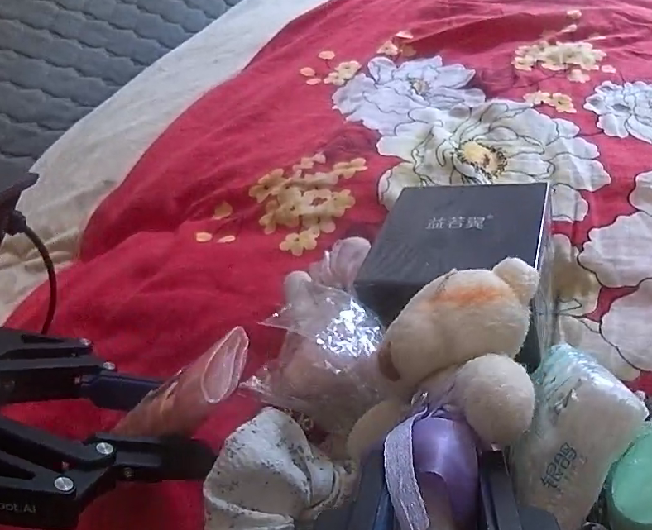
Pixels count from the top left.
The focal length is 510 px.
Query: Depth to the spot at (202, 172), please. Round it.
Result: Depth: 42 cm.
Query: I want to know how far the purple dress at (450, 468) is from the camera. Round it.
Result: 11 cm from the camera.
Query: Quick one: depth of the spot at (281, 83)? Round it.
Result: Maybe 50 cm.
